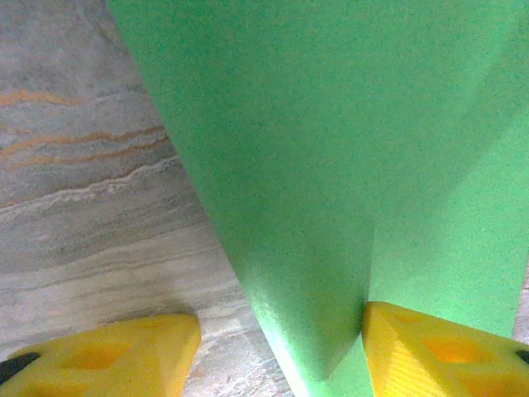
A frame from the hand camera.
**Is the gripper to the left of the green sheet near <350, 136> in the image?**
Yep

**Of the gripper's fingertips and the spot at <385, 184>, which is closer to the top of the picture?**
The spot at <385, 184>

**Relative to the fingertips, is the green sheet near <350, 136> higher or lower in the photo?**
Higher

